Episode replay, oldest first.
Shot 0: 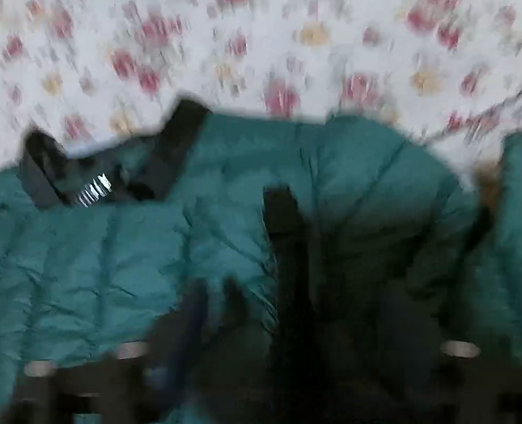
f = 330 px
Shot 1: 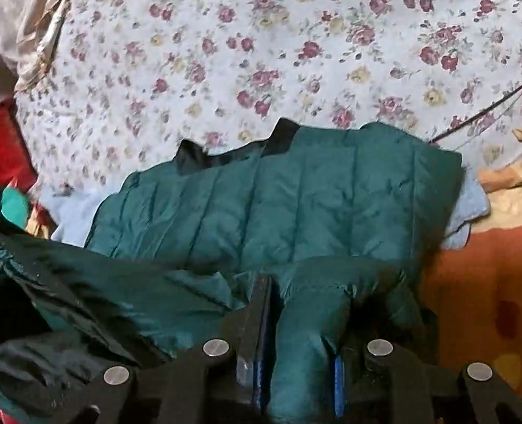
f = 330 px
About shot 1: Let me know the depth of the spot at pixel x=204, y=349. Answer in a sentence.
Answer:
The camera sees the spot at pixel x=204, y=349 at a depth of 80 mm.
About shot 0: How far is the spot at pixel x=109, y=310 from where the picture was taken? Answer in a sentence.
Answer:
Looking through the camera, the spot at pixel x=109, y=310 is about 171 mm away.
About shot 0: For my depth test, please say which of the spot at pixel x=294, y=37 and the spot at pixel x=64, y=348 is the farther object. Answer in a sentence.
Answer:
Checking the spot at pixel x=294, y=37 against the spot at pixel x=64, y=348, the farther from the camera turns out to be the spot at pixel x=294, y=37.
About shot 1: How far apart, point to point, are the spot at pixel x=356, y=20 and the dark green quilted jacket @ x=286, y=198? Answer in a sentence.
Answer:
The spot at pixel x=356, y=20 and the dark green quilted jacket @ x=286, y=198 are 271 mm apart.
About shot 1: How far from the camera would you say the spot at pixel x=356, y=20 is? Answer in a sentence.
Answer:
The range from the camera to the spot at pixel x=356, y=20 is 368 mm.
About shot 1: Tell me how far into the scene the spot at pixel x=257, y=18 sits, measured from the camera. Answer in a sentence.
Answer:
The spot at pixel x=257, y=18 sits 402 mm from the camera.
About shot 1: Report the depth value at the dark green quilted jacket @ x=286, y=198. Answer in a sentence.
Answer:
The camera sees the dark green quilted jacket @ x=286, y=198 at a depth of 300 mm.
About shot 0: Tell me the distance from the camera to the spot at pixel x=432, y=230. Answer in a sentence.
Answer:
Along the camera's viewing axis, the spot at pixel x=432, y=230 is 161 mm out.
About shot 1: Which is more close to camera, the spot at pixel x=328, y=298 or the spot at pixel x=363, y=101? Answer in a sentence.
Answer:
In the comparison between the spot at pixel x=328, y=298 and the spot at pixel x=363, y=101, the closer to the camera is the spot at pixel x=328, y=298.
